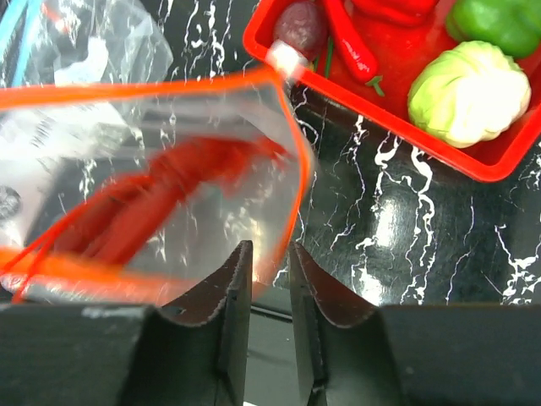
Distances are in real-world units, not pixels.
Measured point to point, point (439, 253) and point (439, 257) are 5 millimeters apart.
Seen from the camera, point (2, 299) lies at a depth of 378 millimeters.
Of point (439, 257) and point (329, 289), the one nearer the lens is point (329, 289).
As the crow flies, point (2, 299) to point (39, 38) is 371 millimeters.
